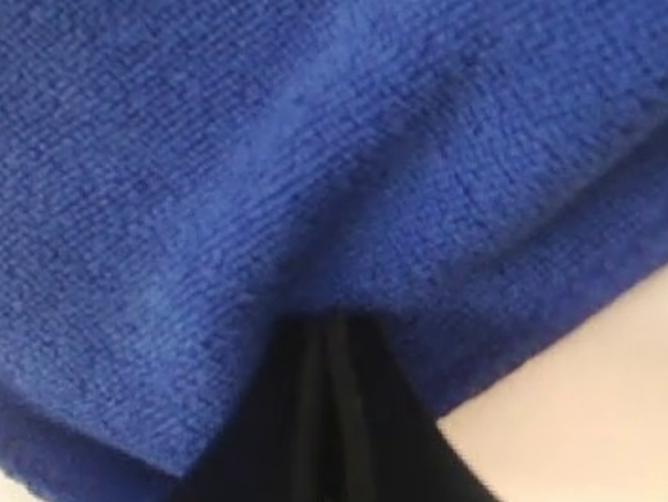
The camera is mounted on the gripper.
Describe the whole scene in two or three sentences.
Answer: A blue, textured cloth with soft folds fills most of the view, lying over a pale, cream-coloured surface. The dark fingers of a gripper reach in from the bottom, with their tips at the cloth where a fold runs away from them.
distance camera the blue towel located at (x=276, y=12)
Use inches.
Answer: 4.3 inches
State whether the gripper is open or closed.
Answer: Closed, or nearly so
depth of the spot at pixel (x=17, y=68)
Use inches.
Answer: 4.5 inches
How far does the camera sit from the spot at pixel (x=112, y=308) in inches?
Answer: 4.8 inches
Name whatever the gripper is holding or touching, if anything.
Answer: A piece of blue fabric
